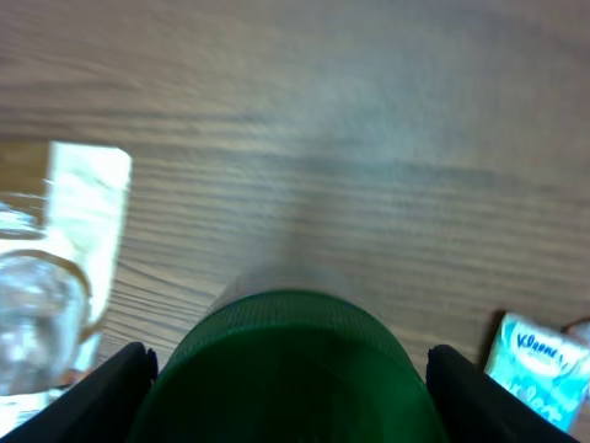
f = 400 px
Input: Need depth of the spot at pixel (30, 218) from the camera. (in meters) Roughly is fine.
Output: 0.25 m.
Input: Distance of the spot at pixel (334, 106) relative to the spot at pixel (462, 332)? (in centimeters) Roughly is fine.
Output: 18 cm.
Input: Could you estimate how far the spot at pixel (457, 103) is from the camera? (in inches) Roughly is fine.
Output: 10 in.
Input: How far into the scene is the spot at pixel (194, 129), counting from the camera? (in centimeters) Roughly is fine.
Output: 27 cm.
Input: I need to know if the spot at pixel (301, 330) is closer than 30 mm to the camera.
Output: No.
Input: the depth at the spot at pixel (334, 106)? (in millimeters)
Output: 262 mm.
